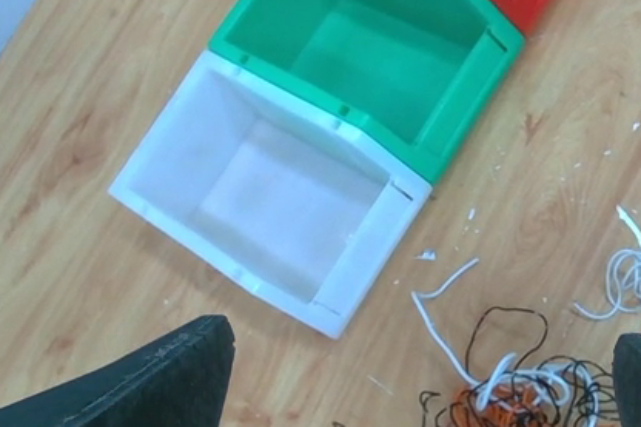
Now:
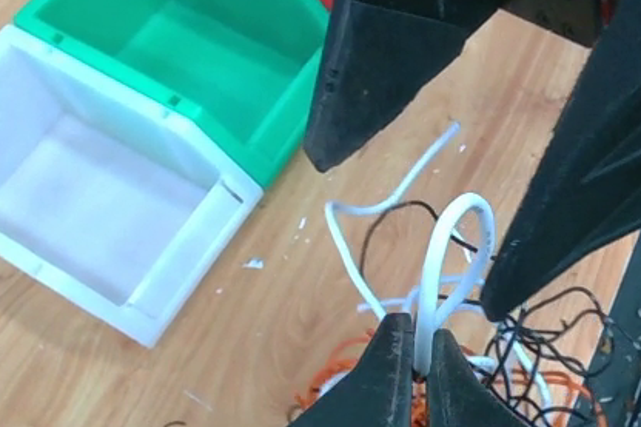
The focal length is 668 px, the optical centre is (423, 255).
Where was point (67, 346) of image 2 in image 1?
[269, 332]
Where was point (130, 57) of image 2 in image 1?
[306, 63]
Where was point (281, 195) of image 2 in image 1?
[450, 187]
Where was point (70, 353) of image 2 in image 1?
[272, 339]
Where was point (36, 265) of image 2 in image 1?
[237, 272]
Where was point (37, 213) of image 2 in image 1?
[241, 212]
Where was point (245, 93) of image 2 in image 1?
[414, 84]
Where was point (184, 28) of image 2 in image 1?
[356, 24]
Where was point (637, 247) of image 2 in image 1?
out of view
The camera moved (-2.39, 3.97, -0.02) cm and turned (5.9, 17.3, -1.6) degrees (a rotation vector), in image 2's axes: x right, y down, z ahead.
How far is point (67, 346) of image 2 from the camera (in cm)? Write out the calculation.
Match in image 1: (269, 332)
Lens distortion: small
With the camera's turn undone = (269, 332) rotated by (-5.9, -17.3, 1.6) degrees = (24, 410)
Disparity in y = 410 - 346 = 64 px
Pixels from centre = 410 - 255 = 155 px
Depth = (focal length * move down - pixels from centre * move ahead) / disparity = (668 * 3.97 - 155 * (-0.02)) / 64 = (2651.96 - (-3.1)) / 64 = 2655.06 / 64 = 41.5 cm
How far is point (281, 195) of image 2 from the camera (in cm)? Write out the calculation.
Match in image 1: (450, 187)
Lens distortion: small
With the camera's turn undone = (450, 187) rotated by (-5.9, -17.3, 1.6) degrees = (245, 253)
Disparity in y = 253 - 195 = 58 px
Pixels from centre = 253 - 255 = -2 px
Depth = (focal length * move down - pixels from centre * move ahead) / disparity = (668 * 3.97 - (-2) * (-0.02)) / 58 = (2651.96 - 0.04) / 58 = 2651.92 / 58 = 45.7 cm
